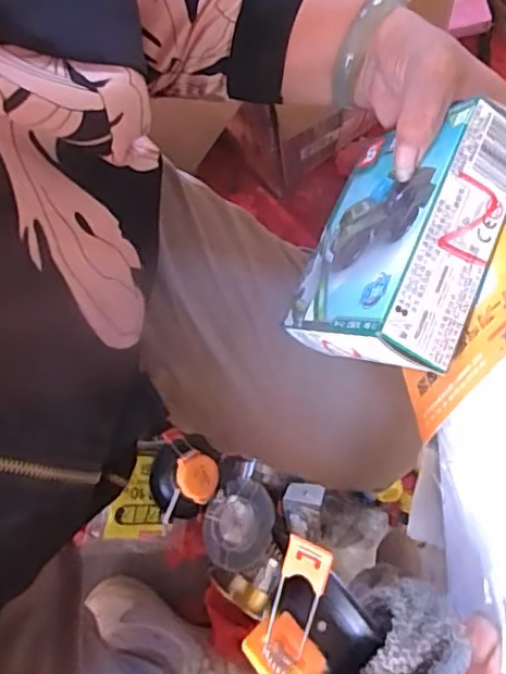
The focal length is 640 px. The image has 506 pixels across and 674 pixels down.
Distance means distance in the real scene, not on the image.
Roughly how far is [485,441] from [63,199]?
204 millimetres

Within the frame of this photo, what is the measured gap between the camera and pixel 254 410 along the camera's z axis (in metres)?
0.396

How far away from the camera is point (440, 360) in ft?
0.904

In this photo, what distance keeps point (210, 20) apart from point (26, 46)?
154 millimetres

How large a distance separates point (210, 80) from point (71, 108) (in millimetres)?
173

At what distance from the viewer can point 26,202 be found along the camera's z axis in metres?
0.252

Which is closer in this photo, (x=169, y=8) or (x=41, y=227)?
(x=41, y=227)

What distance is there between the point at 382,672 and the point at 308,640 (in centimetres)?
3.2

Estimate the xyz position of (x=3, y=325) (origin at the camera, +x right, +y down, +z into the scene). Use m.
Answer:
(-0.144, -0.011, 0.384)

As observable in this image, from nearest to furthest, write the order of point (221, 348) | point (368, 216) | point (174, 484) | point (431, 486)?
point (431, 486), point (368, 216), point (221, 348), point (174, 484)

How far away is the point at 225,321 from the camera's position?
0.397m

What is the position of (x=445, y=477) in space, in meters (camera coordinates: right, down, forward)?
(0.082, 0.056, 0.282)

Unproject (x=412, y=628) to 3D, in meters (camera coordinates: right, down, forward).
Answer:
(0.057, 0.099, 0.247)

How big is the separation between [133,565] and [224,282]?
52.5cm

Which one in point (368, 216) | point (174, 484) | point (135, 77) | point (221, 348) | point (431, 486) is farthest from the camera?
point (174, 484)

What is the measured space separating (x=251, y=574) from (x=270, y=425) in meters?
0.411

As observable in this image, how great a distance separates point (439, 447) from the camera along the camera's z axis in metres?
0.287

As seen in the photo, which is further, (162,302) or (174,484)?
(174,484)

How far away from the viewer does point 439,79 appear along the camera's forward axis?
0.289 meters

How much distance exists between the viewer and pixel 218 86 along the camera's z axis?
1.259ft

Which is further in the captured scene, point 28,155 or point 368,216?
point 368,216

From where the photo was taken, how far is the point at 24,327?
0.387 m

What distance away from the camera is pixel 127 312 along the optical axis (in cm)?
31.0
